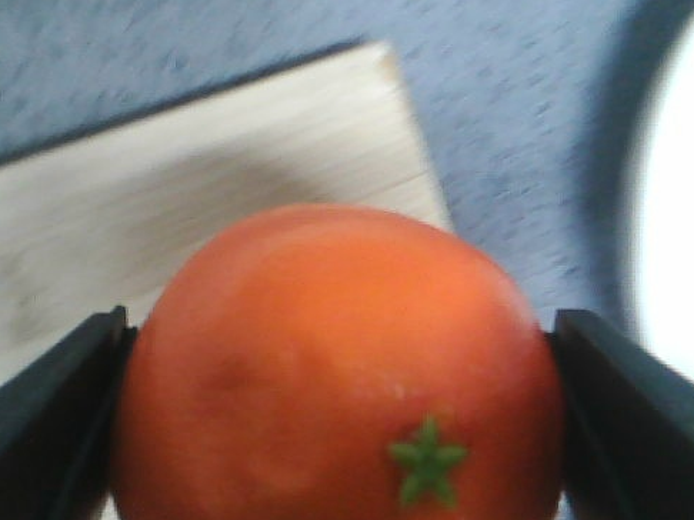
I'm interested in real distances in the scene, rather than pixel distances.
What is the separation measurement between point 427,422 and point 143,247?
0.299ft

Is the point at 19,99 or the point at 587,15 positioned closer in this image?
the point at 19,99

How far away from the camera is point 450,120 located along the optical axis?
0.640 ft

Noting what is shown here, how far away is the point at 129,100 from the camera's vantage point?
166 millimetres

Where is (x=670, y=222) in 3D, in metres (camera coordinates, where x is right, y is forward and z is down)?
(0.101, 0.221, -0.012)

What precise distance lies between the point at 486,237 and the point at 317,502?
0.132 meters

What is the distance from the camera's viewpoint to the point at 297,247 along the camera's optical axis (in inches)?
3.85

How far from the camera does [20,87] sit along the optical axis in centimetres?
15.8

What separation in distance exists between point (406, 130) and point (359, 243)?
0.081 meters

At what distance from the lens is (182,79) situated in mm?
169

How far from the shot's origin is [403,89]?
0.623ft

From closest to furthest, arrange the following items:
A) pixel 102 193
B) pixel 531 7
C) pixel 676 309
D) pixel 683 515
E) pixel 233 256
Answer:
pixel 683 515, pixel 233 256, pixel 102 193, pixel 531 7, pixel 676 309

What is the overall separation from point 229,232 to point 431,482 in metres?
0.048

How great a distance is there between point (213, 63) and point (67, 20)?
0.035 metres

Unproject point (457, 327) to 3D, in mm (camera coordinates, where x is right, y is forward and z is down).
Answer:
(15, 93, 9)

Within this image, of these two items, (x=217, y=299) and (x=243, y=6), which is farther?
(x=243, y=6)

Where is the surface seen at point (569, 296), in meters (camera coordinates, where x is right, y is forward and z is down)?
(0.066, 0.212, 0.011)

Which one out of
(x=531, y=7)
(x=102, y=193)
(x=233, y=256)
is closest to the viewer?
(x=233, y=256)

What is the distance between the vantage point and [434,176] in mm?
195

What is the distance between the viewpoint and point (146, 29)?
16.5 centimetres

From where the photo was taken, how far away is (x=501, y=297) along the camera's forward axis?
10.3 cm

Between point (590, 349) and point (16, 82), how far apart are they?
134 millimetres

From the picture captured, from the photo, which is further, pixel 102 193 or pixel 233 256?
pixel 102 193
